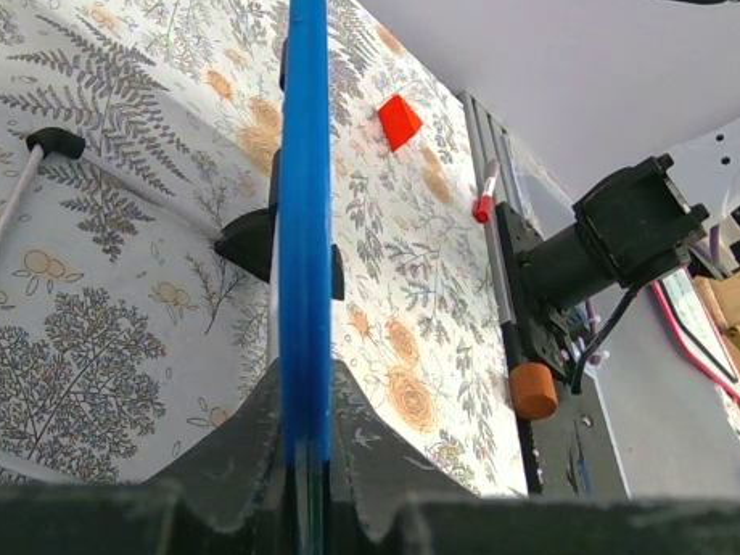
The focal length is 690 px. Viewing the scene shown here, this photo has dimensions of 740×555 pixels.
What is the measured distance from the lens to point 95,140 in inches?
12.57

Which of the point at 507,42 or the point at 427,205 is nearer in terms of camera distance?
the point at 427,205

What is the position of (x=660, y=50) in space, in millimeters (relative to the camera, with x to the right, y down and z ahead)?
(334, -262, 826)

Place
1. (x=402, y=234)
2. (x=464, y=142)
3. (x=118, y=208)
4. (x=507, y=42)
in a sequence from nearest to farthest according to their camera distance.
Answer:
(x=118, y=208)
(x=402, y=234)
(x=464, y=142)
(x=507, y=42)

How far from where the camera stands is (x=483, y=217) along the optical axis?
645 mm

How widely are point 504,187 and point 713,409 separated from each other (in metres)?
0.419

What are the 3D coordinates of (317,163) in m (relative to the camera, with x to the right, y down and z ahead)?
(-0.007, -0.016, 0.096)

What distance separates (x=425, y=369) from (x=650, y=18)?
0.577 metres

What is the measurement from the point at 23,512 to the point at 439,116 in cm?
72.9

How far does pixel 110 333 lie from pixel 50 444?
0.180 feet

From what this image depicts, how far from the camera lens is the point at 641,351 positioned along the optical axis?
2.639ft

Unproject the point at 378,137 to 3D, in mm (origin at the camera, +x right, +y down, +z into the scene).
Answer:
(6, -116, 578)

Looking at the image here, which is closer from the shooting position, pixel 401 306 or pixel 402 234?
pixel 401 306

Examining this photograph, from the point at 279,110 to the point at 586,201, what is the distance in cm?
26.5

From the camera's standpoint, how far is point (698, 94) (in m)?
0.868

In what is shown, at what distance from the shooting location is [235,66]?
0.461 m

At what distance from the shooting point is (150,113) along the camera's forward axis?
0.362 m

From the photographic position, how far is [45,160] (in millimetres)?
289

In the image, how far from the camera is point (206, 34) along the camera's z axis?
17.90 inches

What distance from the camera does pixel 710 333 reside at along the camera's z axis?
3.625 ft

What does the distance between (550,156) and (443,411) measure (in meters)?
0.590

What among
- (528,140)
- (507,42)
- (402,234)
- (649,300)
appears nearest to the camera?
(402,234)

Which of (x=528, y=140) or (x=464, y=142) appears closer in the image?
(x=464, y=142)
